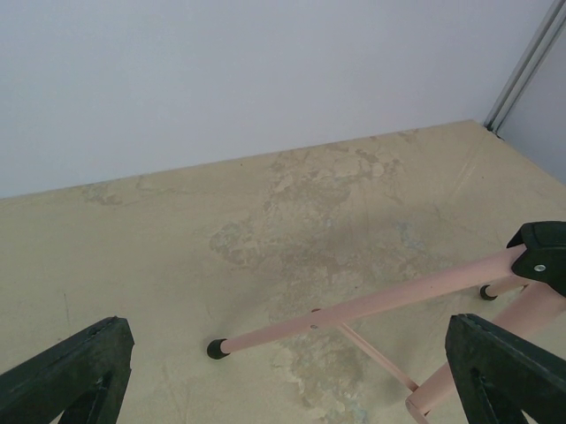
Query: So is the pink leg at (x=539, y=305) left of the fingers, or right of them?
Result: Right, I think.
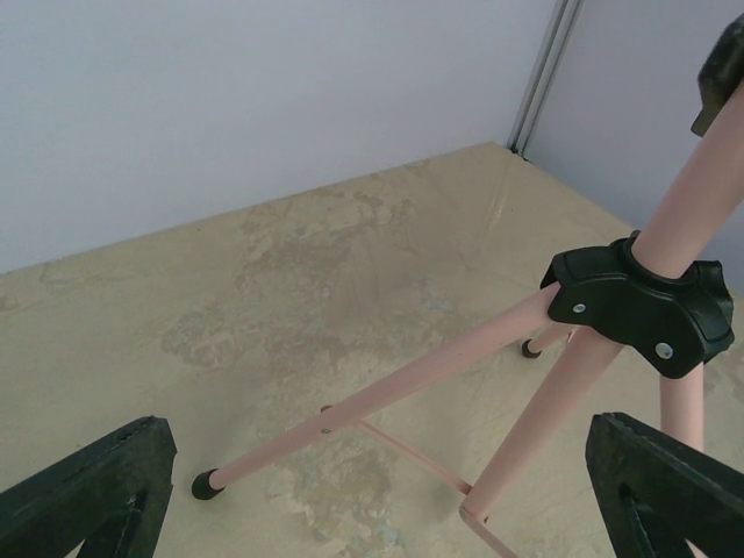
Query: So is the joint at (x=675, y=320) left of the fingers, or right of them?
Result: Right, I think.
